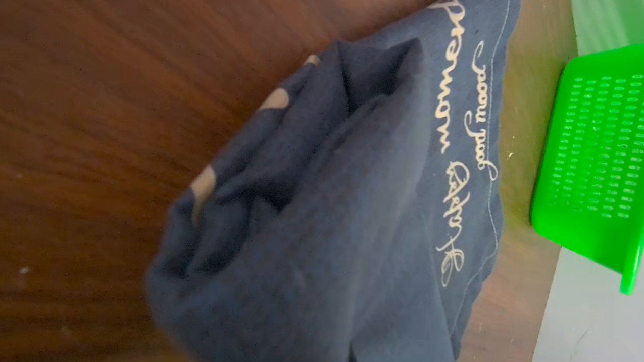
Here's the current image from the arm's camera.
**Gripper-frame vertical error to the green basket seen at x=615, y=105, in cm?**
3.9 centimetres down

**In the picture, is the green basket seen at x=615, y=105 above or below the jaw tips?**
above

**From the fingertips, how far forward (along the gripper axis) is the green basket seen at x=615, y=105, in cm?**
roughly 25.7 centimetres

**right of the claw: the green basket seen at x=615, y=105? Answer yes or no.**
yes

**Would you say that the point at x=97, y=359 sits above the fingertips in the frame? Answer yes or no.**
no

